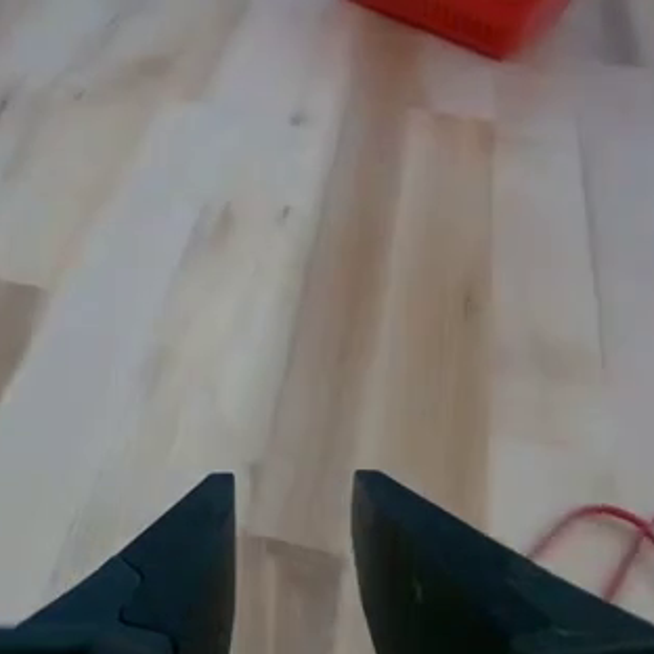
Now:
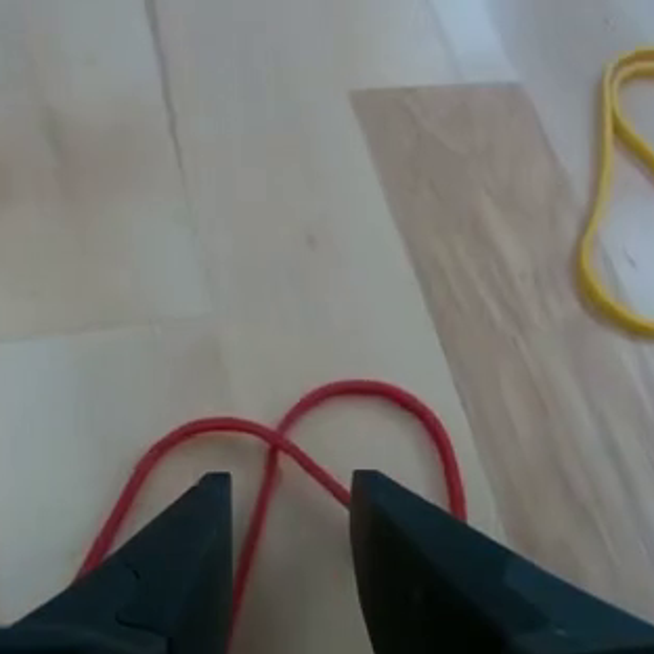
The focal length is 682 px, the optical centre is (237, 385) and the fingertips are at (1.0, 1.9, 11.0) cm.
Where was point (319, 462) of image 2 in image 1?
out of view
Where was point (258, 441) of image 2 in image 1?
[633, 526]
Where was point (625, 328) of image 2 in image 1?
out of view
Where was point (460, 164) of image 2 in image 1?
out of view
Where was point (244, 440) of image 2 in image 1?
[623, 524]
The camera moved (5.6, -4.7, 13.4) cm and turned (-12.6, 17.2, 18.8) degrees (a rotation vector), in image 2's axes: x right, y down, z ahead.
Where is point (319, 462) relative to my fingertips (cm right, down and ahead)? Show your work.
Same point in image 1: out of view, so can't triangulate
Depth: about 12.2 cm
Right of the camera = (x - centre x) * depth / focal length = (319 - 237) * 12.2 / 682 = 1.5 cm
Down from the camera = (y - centre y) * depth / focal length = (462 - 385) * 12.2 / 682 = 1.4 cm
Offset = (right, down, depth) - fingertips = (1.5, 1.4, 12.2) - (1.0, 1.9, 11.0) = (0.5, -0.5, 1.2) cm
Between the fingers? maybe
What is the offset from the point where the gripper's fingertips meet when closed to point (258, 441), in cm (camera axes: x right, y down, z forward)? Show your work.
Same point in image 1: (633, 526)
Lens distortion: small
Without the rotation = (633, 526) rotated by (12.6, -17.2, -18.8) degrees = (393, 281)
Shift in y = 281 - 441 = -160 px
Pixels from centre = 281 - 385 = -104 px
Depth = (focal length * move down - pixels from centre * move ahead) / shift = (682 * (-4.7) - (-104) * 13.4) / (-160) = (-3205.4 - (-1393.6)) / (-160) = -1811.8 / (-160) = 11.3 cm
Right of the camera = (x - centre x) * depth / focal length = (258 - 237) * 11.3 / 682 = 0.3 cm
Down from the camera = (y - centre y) * depth / focal length = (441 - 385) * 11.3 / 682 = 0.9 cm
Offset = (right, down, depth) - fingertips = (0.3, 0.9, 11.3) - (1.0, 1.9, 11.0) = (-0.7, -1.0, 0.3) cm
Between the fingers? maybe
